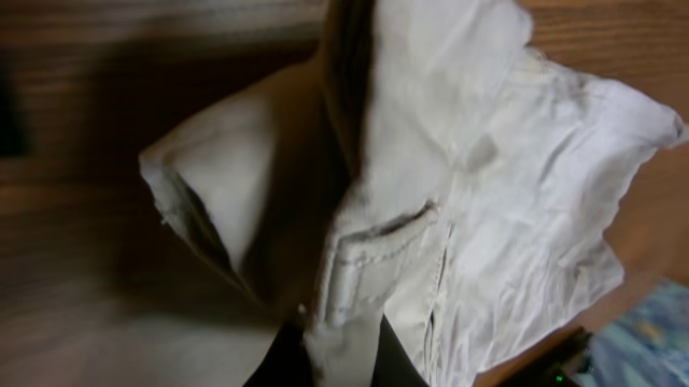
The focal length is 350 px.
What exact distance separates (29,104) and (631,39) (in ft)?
1.433

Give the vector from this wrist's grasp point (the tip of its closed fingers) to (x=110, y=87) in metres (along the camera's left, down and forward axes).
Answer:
(0.086, -0.073, 0.032)

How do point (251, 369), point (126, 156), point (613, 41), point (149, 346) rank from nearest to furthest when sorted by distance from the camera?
1. point (126, 156)
2. point (149, 346)
3. point (251, 369)
4. point (613, 41)

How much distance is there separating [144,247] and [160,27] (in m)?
0.093

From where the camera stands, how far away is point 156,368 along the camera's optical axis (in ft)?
0.601

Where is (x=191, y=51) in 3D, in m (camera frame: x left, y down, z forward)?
(0.061, -0.057, 0.137)

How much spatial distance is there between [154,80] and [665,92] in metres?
0.535

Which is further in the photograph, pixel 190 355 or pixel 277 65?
pixel 190 355

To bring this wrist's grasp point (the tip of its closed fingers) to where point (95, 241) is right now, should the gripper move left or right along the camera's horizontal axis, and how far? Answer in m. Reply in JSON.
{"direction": "left", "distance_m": 0.103}

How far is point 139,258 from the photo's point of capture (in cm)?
15.7

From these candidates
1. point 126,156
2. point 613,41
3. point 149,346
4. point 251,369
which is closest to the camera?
point 126,156

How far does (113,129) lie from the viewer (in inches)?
5.24

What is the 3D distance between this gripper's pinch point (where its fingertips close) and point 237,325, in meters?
0.129

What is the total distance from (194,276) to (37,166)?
3.16 inches

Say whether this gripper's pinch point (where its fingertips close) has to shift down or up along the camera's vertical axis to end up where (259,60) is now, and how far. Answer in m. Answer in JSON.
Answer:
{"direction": "up", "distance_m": 0.092}

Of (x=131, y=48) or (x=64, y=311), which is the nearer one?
(x=131, y=48)

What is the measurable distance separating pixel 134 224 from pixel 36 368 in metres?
0.076

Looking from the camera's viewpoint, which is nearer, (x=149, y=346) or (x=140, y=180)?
(x=140, y=180)

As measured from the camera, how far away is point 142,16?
0.125 meters

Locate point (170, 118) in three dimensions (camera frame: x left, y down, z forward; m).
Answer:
(0.071, -0.031, 0.142)

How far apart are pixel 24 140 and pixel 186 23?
7.0 cm

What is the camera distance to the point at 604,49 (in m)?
0.300

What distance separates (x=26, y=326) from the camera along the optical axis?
0.143m

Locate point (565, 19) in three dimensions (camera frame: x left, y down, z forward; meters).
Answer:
(-0.163, -0.130, 0.256)

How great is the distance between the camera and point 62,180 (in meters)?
0.130

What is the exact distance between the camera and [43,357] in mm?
151

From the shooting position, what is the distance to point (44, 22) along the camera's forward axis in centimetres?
11.2
